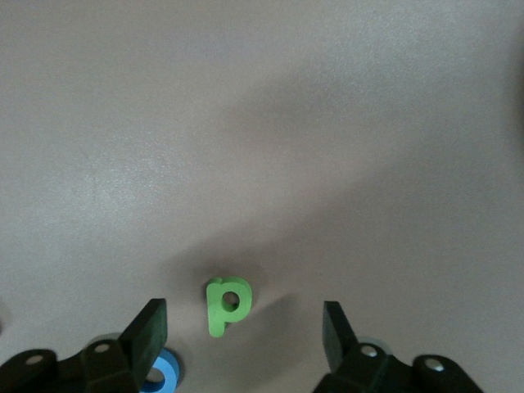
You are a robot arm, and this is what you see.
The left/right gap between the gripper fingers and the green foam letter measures 1.3 cm to the left.
